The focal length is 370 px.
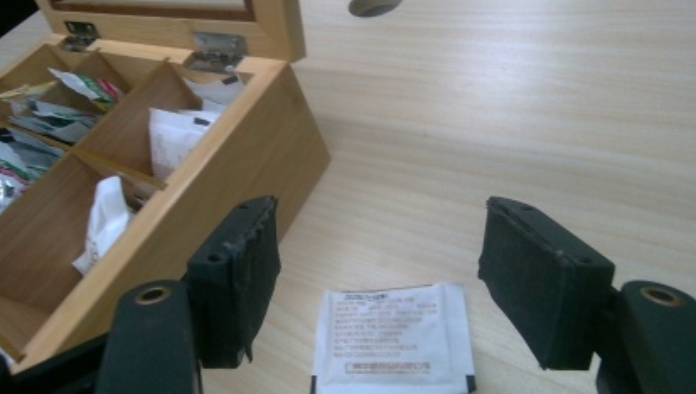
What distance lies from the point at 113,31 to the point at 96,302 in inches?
7.40

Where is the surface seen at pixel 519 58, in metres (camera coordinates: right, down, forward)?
(0.115, -0.093, 0.243)

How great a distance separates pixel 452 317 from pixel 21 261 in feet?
0.647

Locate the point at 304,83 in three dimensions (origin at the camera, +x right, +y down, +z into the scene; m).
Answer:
(-0.034, -0.088, 0.283)

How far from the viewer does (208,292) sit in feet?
0.224

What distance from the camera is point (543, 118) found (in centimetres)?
21.1

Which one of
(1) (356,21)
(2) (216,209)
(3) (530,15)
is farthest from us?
(1) (356,21)

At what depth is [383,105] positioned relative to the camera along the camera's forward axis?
24.9cm

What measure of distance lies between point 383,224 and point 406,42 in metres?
0.160

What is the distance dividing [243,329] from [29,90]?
26.7cm

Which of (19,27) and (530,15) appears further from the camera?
(19,27)

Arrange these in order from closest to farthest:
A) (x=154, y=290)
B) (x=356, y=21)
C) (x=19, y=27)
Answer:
(x=154, y=290), (x=356, y=21), (x=19, y=27)

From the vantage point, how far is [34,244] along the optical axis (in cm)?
16.9

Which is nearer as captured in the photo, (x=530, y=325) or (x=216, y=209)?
(x=530, y=325)

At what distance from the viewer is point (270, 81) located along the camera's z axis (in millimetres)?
166

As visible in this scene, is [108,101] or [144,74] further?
[144,74]

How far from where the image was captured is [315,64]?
294 mm

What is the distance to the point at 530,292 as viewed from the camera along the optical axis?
0.078m

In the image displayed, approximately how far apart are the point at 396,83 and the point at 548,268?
209mm

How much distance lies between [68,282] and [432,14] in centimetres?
30.6

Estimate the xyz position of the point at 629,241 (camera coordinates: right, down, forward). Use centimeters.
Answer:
(12.6, 2.0, 16.3)

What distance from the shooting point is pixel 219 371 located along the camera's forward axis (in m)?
0.174

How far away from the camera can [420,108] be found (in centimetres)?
23.9
